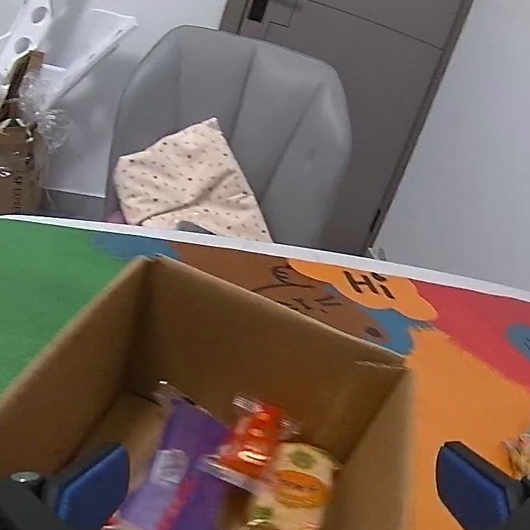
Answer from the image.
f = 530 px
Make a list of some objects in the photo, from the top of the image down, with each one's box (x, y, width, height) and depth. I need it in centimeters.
1. gray leather chair: [107, 26, 244, 221], 105.0 cm
2. patterned beige cushion: [114, 118, 158, 124], 100.6 cm
3. red snack packet: [207, 397, 89, 95], 25.7 cm

